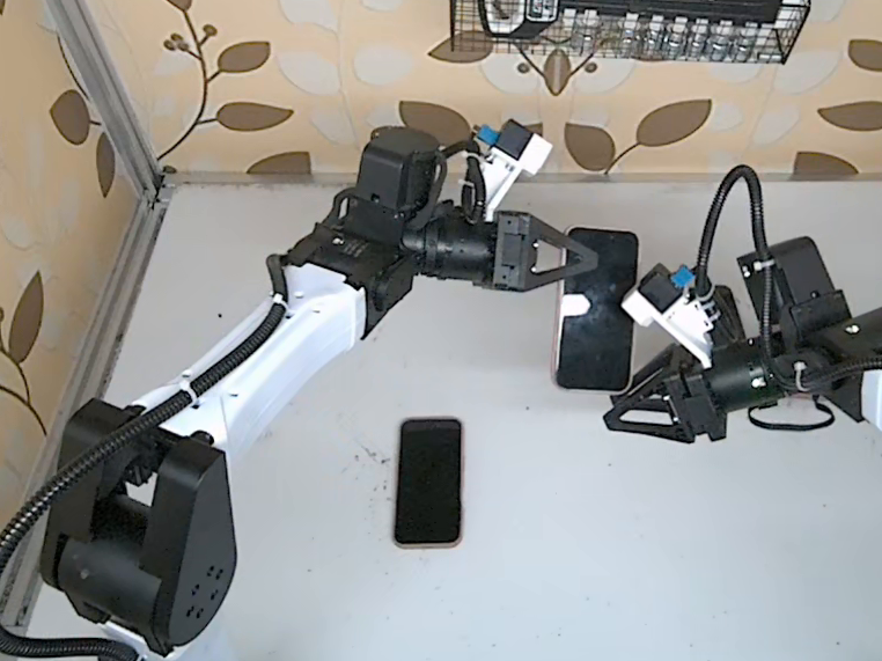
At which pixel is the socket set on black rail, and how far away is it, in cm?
(632, 7), 87.8 cm
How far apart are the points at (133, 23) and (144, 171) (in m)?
0.24
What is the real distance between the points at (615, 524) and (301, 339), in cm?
48.6
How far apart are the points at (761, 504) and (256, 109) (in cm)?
81.1
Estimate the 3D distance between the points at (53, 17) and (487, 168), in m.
0.64
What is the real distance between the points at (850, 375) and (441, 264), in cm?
32.6
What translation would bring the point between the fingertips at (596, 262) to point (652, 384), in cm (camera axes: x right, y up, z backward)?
4.4, -10.5, 3.0
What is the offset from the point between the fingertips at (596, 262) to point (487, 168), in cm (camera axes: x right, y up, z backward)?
-9.6, 8.2, 1.4
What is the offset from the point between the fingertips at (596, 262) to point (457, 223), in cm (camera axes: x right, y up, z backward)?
-12.1, 3.2, 3.8
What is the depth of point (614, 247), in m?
0.76
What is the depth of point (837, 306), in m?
0.69
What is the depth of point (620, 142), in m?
1.22
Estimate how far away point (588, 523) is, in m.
0.91
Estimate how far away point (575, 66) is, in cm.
112.2
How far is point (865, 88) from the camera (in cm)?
113.5
